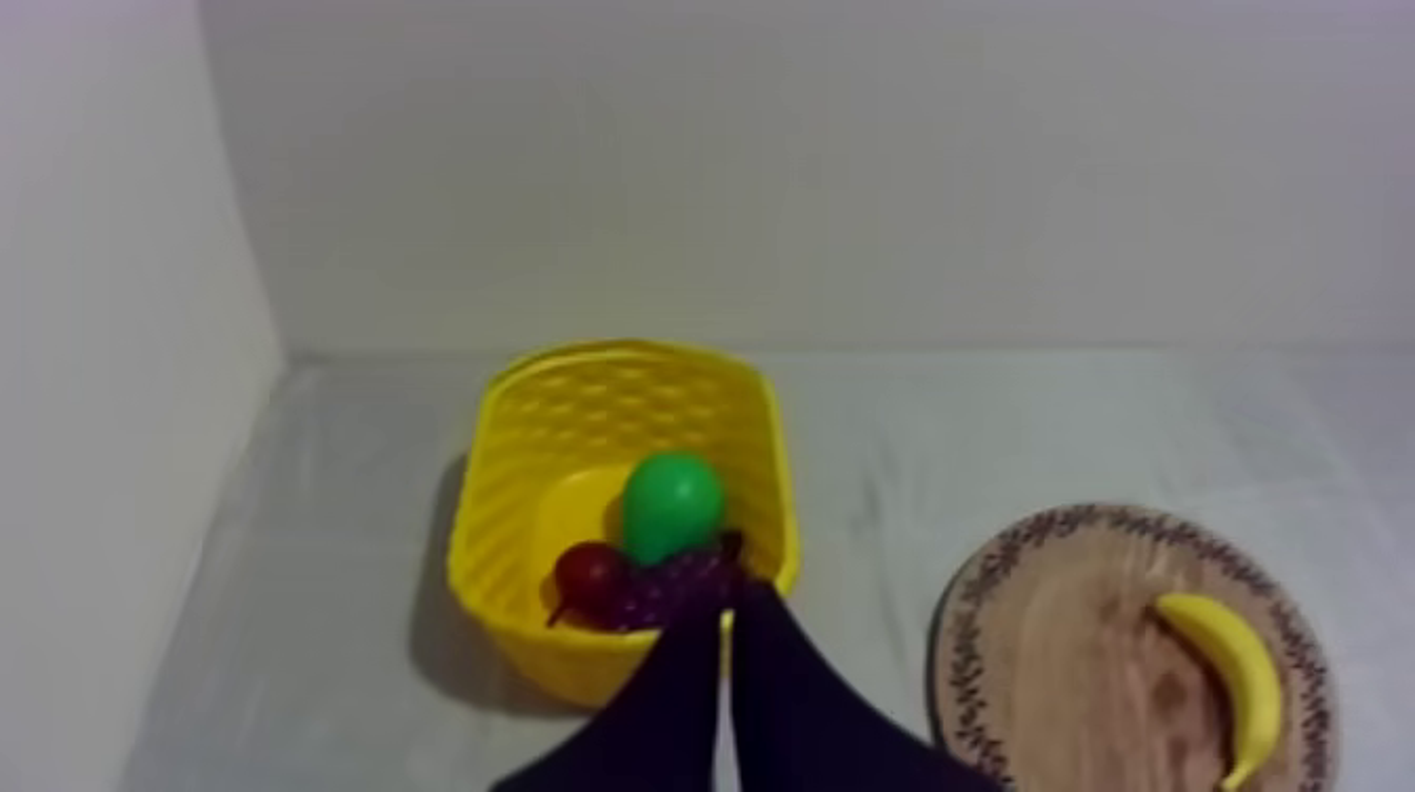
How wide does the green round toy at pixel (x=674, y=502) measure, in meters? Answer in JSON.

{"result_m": 0.066}

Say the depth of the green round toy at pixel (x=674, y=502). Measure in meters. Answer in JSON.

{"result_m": 0.534}

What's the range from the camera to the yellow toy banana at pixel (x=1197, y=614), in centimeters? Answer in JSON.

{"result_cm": 50.1}

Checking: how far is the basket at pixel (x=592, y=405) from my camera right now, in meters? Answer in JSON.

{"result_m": 0.581}

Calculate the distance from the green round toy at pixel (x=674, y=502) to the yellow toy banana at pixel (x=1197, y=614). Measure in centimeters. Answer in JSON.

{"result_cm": 38.9}

